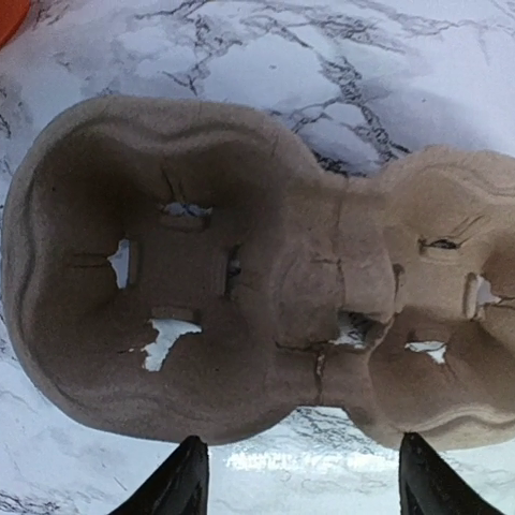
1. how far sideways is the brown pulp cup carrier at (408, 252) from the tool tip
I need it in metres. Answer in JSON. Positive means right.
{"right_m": 0.044}
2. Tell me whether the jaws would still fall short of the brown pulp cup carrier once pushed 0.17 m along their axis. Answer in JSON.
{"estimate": false}
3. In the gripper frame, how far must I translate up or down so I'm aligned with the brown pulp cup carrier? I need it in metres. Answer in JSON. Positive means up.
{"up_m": 0.031}
